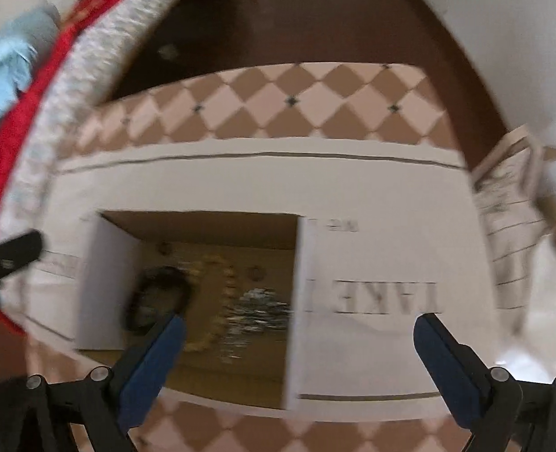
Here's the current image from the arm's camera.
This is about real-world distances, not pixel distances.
- distance point (248, 226) to point (161, 187): 145 millimetres
- point (248, 226) camera depth: 196 millimetres
- point (465, 281) depth: 206 millimetres
